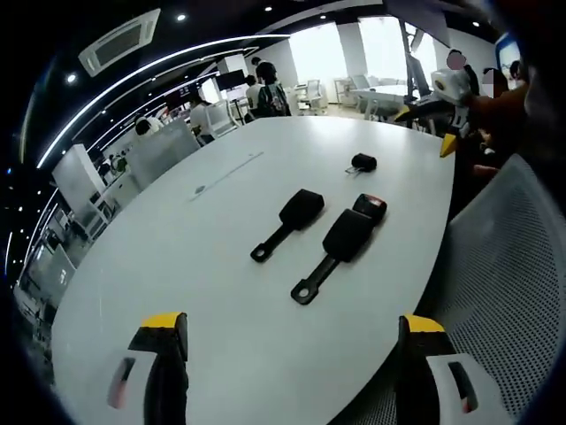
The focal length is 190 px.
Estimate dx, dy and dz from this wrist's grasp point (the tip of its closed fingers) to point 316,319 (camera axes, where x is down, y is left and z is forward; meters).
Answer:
(0.055, -0.027, 0.091)

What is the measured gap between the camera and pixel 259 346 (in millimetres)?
194

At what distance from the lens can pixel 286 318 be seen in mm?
216

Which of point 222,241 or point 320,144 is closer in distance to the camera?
point 222,241

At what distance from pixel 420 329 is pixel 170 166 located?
3.815 feet

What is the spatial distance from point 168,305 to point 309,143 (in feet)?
1.842

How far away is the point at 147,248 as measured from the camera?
1.243 feet

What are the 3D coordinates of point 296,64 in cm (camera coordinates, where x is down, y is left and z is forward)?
(-400.2, -14.1, 337.5)

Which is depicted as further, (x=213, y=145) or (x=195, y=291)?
(x=213, y=145)

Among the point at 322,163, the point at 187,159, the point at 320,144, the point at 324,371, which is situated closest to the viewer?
the point at 324,371

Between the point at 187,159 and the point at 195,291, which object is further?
the point at 187,159

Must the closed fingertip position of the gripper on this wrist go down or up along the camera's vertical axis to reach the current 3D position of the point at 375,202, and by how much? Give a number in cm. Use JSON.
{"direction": "up", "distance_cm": 9.6}

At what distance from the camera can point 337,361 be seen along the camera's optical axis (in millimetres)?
165

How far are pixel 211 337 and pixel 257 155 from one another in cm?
52.5

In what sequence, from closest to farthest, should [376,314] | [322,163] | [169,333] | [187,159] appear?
[169,333]
[376,314]
[322,163]
[187,159]

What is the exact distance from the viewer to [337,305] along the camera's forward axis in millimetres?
213

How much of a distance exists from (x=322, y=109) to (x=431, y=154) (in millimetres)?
3984

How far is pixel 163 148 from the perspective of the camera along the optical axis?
0.824 metres

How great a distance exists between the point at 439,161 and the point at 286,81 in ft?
16.228

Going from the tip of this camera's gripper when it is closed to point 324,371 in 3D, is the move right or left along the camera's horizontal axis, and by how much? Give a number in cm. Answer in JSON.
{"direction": "right", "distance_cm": 3.3}

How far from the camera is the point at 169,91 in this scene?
124.55 inches

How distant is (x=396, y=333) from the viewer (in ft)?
0.550

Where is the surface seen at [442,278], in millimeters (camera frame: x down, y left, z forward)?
(77, -222, 200)

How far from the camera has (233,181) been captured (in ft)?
1.586

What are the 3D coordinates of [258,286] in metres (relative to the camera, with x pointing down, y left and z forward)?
(0.087, 0.046, 0.256)

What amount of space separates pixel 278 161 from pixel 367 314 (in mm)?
439

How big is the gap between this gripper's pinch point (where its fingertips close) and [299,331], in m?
0.109
